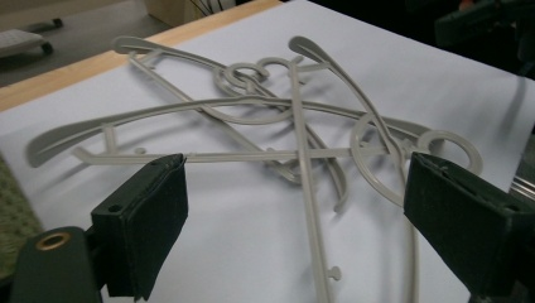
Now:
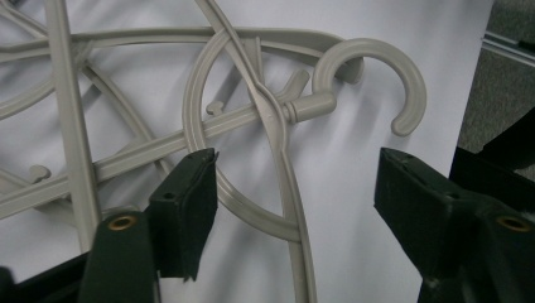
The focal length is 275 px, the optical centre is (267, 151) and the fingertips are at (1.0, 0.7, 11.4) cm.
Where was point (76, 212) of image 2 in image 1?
[301, 168]
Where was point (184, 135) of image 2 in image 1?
[350, 150]
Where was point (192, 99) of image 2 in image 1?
[354, 137]
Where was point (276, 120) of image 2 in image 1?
[398, 155]
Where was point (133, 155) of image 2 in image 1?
[322, 152]
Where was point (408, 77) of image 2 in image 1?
[471, 154]
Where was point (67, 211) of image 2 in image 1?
[280, 168]
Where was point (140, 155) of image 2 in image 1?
[325, 153]
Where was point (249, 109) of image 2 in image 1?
[381, 149]
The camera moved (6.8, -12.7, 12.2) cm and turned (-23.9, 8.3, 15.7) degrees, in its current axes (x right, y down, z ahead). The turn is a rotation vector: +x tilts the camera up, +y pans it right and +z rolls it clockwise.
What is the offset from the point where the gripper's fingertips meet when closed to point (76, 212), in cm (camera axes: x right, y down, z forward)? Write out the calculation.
In image 1: (301, 168)
Lens distortion: small
With the camera's turn undone = (301, 168) rotated by (23.9, -8.3, -15.7) degrees = (249, 45)
Shift in x = 249 - 76 = 173 px
Pixels from centre = 249 - 267 = -18 px
Depth = (focal length * move right - pixels from centre * move ahead) / shift = (275 * 6.8 - (-18) * 12.2) / 173 = (1870 - (-219.6)) / 173 = 2089.6 / 173 = 12.1 cm
Right of the camera = (x - centre x) * depth / focal length = (76 - 267) * 12.1 / 275 = -8.4 cm
Down from the camera = (y - centre y) * depth / focal length = (212 - 151) * 12.1 / 275 = 2.7 cm
Offset = (right, down, depth) - fingertips = (-8.4, 2.7, 12.1) - (1.0, 0.7, 11.4) = (-9.4, 2.0, 0.7) cm
Would the fingertips close on that exact spot? no
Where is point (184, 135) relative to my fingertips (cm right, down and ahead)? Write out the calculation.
In image 1: (350, 150)
Lens distortion: small
With the camera's turn undone = (350, 150) rotated by (23.9, -8.3, -15.7) degrees = (294, 12)
Shift in y = 12 - 135 = -123 px
Pixels from centre = 12 - 151 = -139 px
Depth = (focal length * move down - pixels from centre * move ahead) / shift = (275 * (-12.7) - (-139) * 12.2) / (-123) = (-3492.5 - (-1695.8)) / (-123) = -1796.7 / (-123) = 14.6 cm
Right of the camera = (x - centre x) * depth / focal length = (184 - 267) * 14.6 / 275 = -4.4 cm
Down from the camera = (y - centre y) * depth / focal length = (135 - 151) * 14.6 / 275 = -0.8 cm
Offset = (right, down, depth) - fingertips = (-4.4, -0.8, 14.6) - (1.0, 0.7, 11.4) = (-5.4, -1.5, 3.2) cm
Would the fingertips close on that exact spot? no
